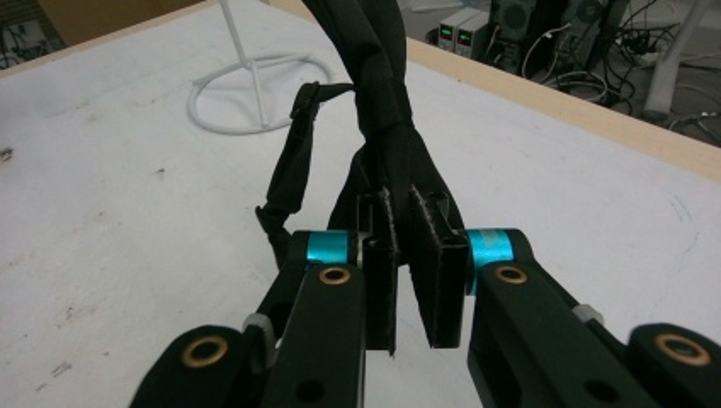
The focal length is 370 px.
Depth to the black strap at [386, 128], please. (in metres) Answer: 0.106 metres
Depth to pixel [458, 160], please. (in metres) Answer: 0.260 metres
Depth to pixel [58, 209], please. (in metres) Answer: 0.265 metres
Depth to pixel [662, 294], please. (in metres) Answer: 0.181 metres
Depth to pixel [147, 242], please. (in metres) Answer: 0.237 metres
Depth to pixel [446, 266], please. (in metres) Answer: 0.081 metres
